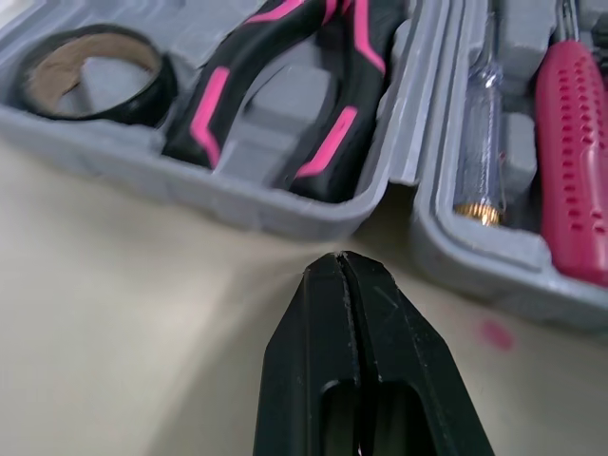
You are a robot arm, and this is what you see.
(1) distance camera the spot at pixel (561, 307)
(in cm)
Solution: 8.4 centimetres
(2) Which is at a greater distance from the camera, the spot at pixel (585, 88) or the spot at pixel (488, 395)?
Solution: the spot at pixel (585, 88)
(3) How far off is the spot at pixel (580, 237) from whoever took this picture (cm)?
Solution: 9.0 centimetres
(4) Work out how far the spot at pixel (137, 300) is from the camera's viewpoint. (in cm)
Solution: 9.7 centimetres
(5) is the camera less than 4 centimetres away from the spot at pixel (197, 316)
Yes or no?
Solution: no
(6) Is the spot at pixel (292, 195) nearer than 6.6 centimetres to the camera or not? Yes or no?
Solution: no
